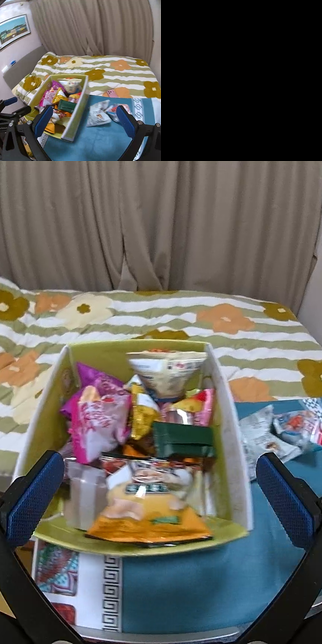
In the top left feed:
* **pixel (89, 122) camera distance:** 29 cm
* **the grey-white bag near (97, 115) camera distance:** 27 cm
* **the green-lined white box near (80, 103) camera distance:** 27 cm
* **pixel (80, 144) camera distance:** 24 cm
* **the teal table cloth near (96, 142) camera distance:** 23 cm
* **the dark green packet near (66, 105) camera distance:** 31 cm
